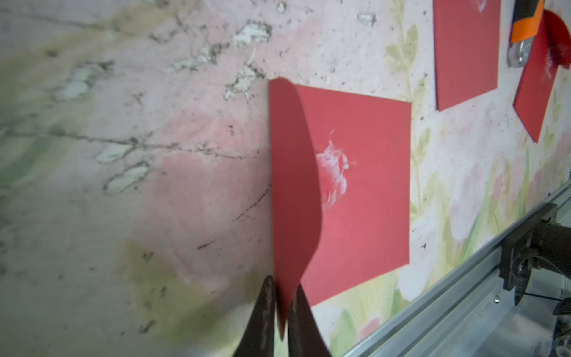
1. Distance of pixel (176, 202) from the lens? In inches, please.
3.2 inches
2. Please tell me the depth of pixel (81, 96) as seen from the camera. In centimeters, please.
6.4 centimeters
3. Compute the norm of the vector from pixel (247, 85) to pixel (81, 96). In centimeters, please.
5.6 centimeters
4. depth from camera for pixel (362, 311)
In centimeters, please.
14.5 centimeters
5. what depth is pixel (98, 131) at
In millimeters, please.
67 millimeters
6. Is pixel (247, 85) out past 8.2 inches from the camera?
No
